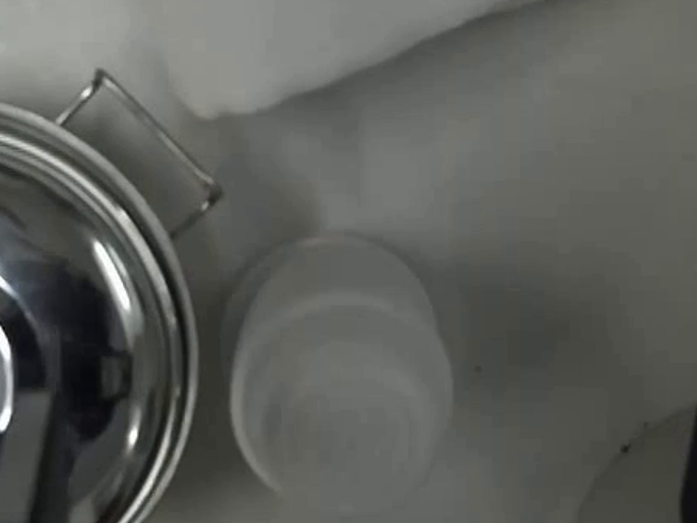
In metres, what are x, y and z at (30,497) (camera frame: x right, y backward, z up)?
(-0.035, -0.122, -0.026)

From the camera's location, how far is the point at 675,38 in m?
0.245

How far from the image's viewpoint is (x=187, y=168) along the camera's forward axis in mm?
240

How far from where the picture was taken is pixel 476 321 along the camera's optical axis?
0.820ft

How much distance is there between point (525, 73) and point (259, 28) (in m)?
0.068

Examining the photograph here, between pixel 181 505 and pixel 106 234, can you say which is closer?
pixel 106 234

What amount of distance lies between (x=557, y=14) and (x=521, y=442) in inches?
3.53

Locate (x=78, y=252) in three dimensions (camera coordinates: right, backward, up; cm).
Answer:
(-4.9, -20.5, 0.2)

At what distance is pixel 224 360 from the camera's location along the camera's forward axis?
0.795ft

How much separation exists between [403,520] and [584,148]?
0.288 ft

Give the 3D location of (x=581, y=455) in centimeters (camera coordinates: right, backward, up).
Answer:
(4.9, -25.6, -4.2)

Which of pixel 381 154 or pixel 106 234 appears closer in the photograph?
pixel 106 234

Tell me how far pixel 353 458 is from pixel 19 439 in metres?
0.060

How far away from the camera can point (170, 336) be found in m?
0.209

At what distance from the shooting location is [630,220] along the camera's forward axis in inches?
9.84

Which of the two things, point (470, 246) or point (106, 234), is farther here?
point (470, 246)

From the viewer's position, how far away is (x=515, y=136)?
0.805ft

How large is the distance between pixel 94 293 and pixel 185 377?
0.023m

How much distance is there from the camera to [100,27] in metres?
0.236

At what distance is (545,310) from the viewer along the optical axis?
0.251m
